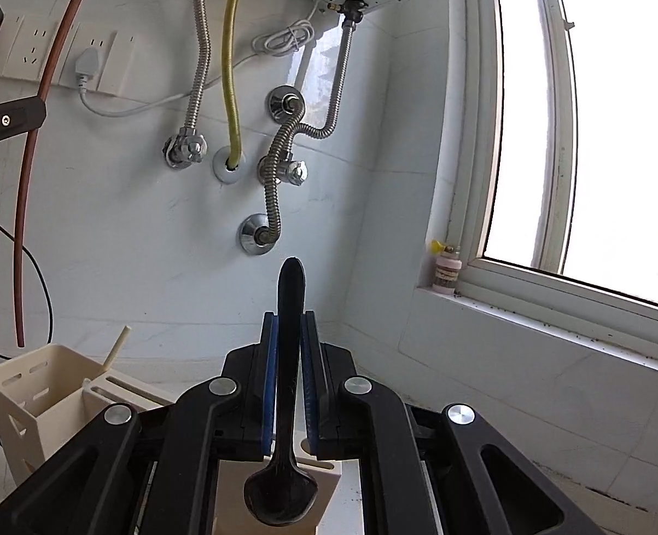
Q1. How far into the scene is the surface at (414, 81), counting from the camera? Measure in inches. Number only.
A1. 21.7

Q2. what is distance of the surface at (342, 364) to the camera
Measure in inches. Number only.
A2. 3.8

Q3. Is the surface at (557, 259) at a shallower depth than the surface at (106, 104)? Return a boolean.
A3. false

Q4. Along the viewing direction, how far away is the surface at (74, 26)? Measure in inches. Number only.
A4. 9.5

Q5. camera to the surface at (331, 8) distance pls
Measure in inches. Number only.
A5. 16.5

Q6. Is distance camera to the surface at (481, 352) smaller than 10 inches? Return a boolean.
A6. false

